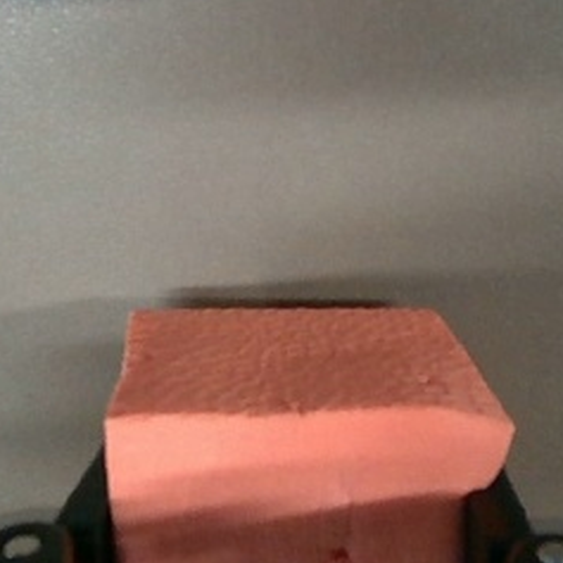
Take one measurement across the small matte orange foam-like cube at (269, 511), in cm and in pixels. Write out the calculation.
Real size ≈ 4.9 cm
Opposite edges: (112, 511), (462, 511)
Size in pixels = 462 - 112 = 350 px
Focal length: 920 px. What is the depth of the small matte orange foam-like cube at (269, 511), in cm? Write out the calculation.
Distance from the camera = focal length × real size / size in pixels = 920 × 4.9 / 350 = 12.9 cm
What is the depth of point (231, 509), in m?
0.128
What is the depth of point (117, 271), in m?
0.192
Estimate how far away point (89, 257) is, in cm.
19.1
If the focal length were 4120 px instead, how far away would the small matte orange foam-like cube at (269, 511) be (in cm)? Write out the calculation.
Distance from the camera = focal length × real size / size in pixels = 4120 × 4.9 / 350 = 57.7 cm
